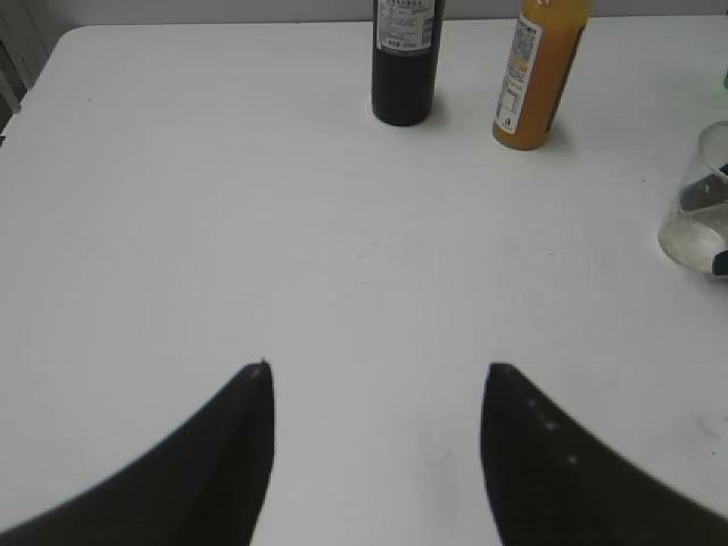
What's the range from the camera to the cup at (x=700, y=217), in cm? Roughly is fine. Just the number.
38
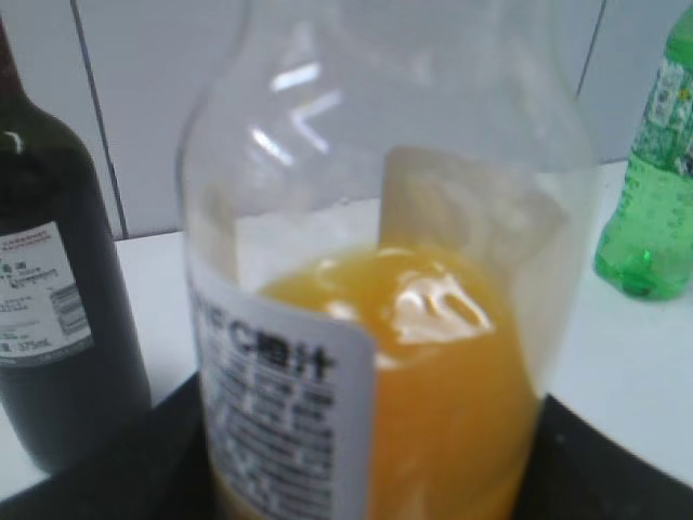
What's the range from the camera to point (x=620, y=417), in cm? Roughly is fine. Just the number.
31
